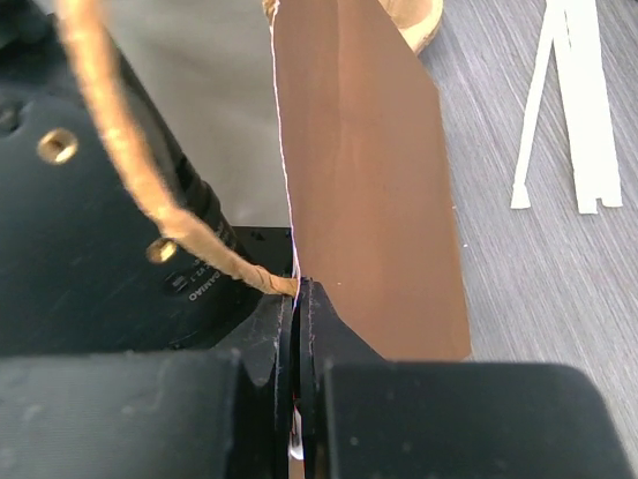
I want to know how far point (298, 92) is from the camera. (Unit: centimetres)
14.5cm.
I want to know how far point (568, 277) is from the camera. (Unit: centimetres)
36.8cm.
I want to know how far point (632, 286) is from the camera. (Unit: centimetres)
36.0cm.
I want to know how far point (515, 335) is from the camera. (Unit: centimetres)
36.4cm.
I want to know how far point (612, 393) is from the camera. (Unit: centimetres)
3.5cm.
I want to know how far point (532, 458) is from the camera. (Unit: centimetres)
3.1cm.
